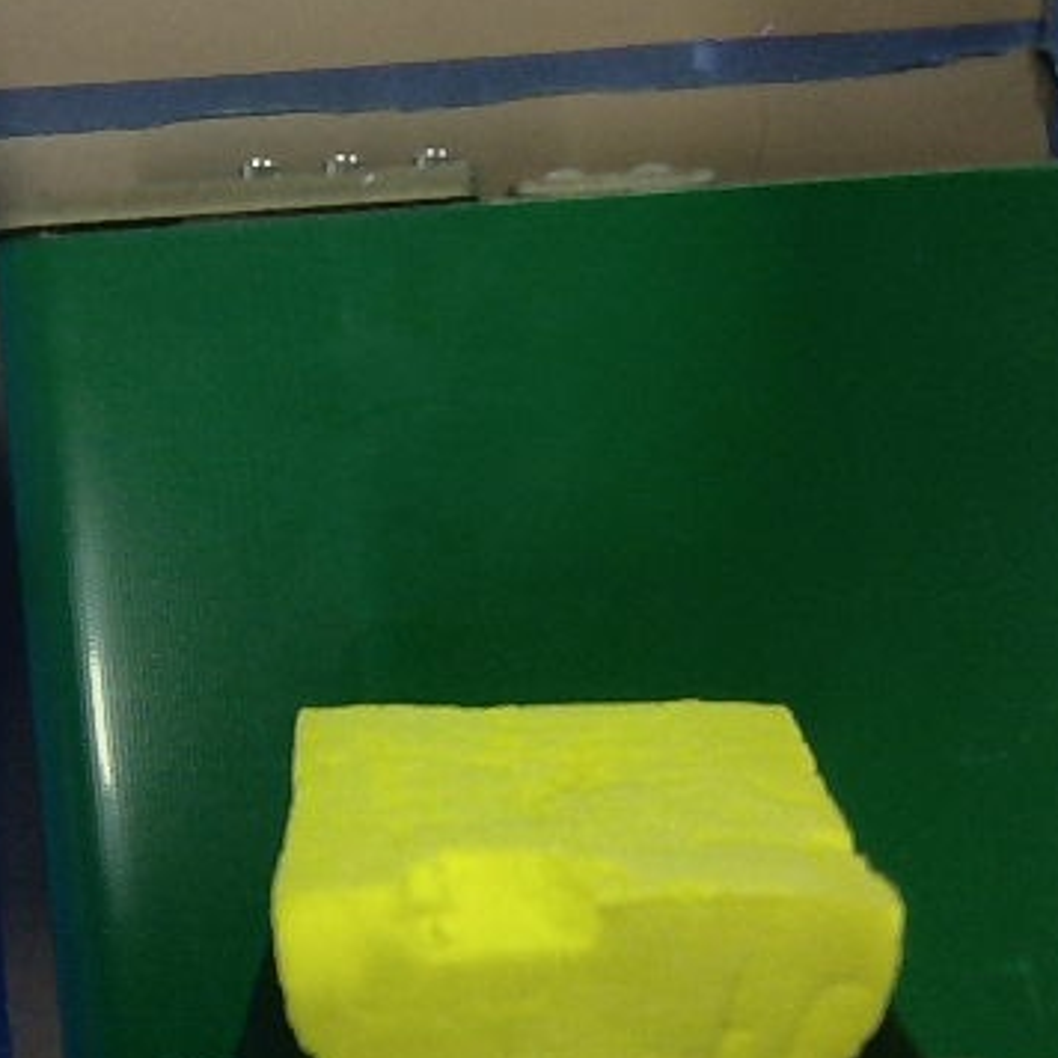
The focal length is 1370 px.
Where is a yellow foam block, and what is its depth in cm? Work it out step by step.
Pixel: (592, 934)
Endpoints: (280, 959), (896, 959)
Size in pixels = 896 − 280 = 616 px
True size ≈ 5.7 cm
Depth = focal length × true size / size in pixels = 1370 × 5.7 / 616 = 12.7 cm
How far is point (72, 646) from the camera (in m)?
0.219
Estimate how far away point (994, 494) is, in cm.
22.4
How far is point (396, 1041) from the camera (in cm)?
12.7
